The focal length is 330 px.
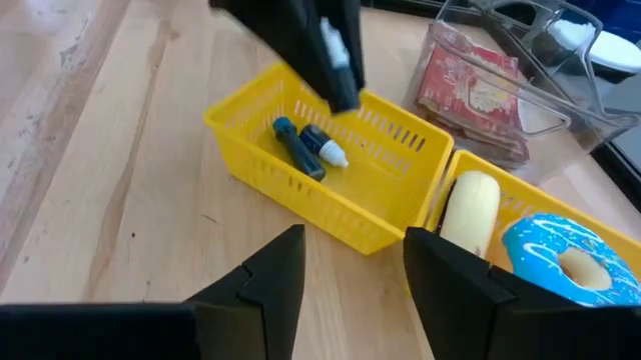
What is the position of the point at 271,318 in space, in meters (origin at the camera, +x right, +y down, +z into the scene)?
(-0.010, 0.027, 0.064)

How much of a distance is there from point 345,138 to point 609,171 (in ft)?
1.06

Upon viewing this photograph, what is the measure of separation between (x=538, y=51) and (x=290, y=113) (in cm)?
38.5

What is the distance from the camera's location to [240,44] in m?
0.36

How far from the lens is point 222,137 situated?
208mm

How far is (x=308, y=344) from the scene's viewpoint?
0.19 metres

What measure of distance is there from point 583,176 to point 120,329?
453mm

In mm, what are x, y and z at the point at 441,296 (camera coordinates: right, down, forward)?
(29, 28, 79)

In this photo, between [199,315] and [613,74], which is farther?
[613,74]

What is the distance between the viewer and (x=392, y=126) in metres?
0.27

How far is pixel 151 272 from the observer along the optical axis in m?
0.19

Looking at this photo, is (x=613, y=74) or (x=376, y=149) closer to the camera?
(x=376, y=149)

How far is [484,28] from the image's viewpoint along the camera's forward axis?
1.717 feet

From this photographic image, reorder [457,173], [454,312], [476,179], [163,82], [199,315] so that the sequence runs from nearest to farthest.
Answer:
1. [199,315]
2. [454,312]
3. [476,179]
4. [457,173]
5. [163,82]

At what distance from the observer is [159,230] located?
21.0 centimetres

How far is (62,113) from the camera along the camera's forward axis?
24.8cm

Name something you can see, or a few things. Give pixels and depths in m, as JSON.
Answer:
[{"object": "yellow basket", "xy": [331, 175], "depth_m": 0.272}]

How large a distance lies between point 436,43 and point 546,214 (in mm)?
219
